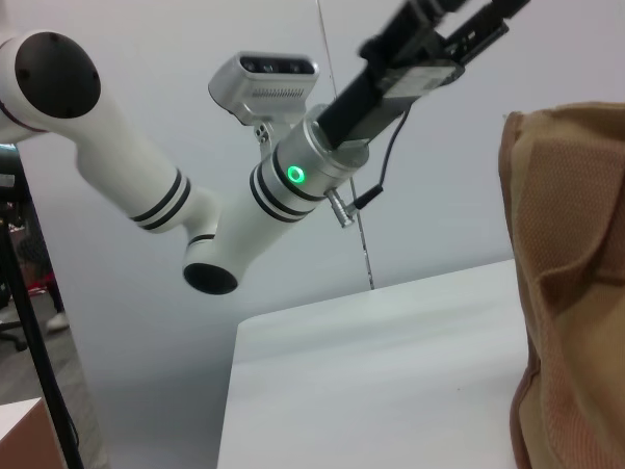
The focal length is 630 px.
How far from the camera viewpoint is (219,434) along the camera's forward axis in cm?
90.5

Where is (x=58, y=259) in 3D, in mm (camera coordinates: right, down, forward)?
(-341, 34, 859)

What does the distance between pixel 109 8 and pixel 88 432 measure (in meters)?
1.614

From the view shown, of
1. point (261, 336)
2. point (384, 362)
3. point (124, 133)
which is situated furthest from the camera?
point (261, 336)

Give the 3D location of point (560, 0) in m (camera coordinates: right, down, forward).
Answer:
(0.326, -0.308, 0.833)

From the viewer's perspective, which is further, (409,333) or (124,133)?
(409,333)

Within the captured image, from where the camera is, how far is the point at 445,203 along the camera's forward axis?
2.845ft

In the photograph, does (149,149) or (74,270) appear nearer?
(149,149)

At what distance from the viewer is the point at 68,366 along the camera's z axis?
264.3 centimetres

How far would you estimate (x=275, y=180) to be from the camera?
0.513 metres

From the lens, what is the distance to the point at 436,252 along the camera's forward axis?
87.8 cm

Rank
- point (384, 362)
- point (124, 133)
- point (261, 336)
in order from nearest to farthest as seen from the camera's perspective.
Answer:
point (124, 133)
point (384, 362)
point (261, 336)

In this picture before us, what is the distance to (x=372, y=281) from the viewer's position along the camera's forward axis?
885 millimetres

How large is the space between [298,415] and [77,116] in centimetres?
32.5

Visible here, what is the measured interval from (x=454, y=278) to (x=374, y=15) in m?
0.363

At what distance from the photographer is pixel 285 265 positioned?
0.876 m

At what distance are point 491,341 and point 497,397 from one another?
0.345 ft

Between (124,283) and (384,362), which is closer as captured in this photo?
(384,362)

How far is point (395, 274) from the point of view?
2.893 ft

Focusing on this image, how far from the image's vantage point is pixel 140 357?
0.888m

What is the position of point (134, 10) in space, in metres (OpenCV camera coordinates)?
(-0.222, -0.280, 0.799)

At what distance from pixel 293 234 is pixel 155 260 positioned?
7.53 inches

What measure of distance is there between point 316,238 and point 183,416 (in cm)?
31.8
